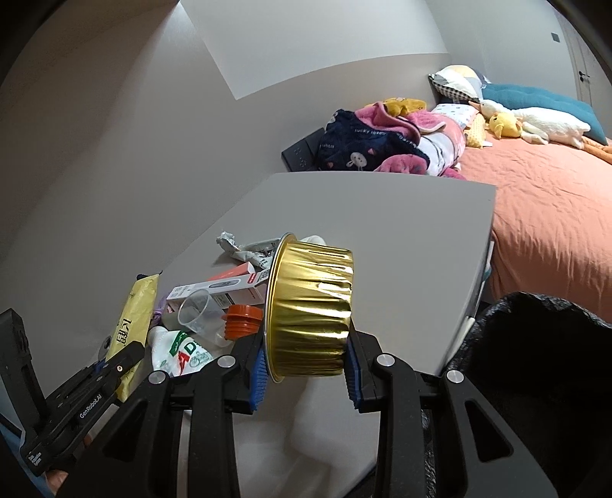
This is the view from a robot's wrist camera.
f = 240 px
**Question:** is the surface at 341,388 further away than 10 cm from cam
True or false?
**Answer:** True.

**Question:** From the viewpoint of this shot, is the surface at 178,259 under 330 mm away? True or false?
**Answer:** False.

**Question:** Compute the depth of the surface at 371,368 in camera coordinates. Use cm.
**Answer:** 7.6 cm.

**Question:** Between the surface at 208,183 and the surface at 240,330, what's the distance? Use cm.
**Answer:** 38.9 cm.

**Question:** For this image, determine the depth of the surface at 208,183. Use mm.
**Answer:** 470 mm.

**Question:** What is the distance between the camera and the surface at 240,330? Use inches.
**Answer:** 7.8 in.

